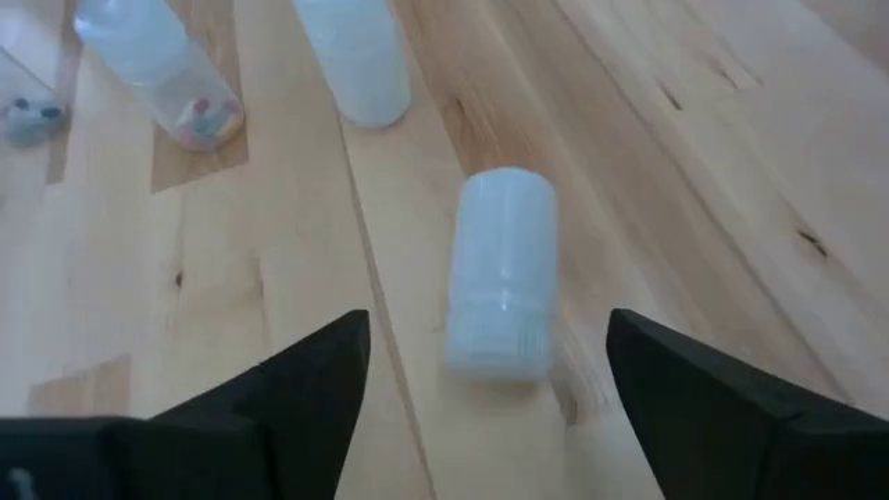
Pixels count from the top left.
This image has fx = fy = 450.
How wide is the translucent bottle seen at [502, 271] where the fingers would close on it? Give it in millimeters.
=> Around 33 mm
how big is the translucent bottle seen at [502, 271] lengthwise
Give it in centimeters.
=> Around 6.6 cm
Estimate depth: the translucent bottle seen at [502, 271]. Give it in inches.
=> Around 5.2 in
